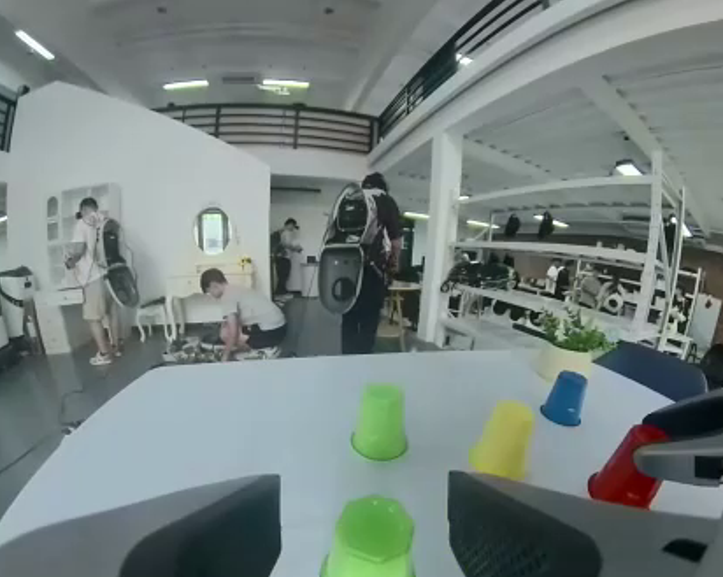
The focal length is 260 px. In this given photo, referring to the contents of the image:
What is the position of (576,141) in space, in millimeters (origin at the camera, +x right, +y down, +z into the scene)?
(2600, -1957, 2671)

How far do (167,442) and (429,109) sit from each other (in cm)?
362.7

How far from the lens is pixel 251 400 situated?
395 millimetres

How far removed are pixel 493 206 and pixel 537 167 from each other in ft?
7.33

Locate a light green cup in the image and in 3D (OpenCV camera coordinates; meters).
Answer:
(371, 558), at (0.005, 0.144, 0.098)

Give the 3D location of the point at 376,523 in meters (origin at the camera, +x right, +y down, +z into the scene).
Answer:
(0.009, 0.138, 0.120)

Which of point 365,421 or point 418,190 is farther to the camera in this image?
point 418,190

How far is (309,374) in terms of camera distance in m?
0.50

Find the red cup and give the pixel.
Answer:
[623, 467]

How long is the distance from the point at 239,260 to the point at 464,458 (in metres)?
3.39

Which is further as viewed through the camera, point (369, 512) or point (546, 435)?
point (546, 435)

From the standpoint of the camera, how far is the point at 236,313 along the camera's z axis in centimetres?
210.8

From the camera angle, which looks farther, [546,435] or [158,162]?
[158,162]

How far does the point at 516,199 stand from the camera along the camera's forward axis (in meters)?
2.15

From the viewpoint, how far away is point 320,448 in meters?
0.29

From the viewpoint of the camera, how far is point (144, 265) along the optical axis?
289.5cm

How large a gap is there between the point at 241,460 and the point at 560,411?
476mm

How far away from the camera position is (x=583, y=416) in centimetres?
35.1

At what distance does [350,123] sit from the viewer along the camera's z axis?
5.11 meters
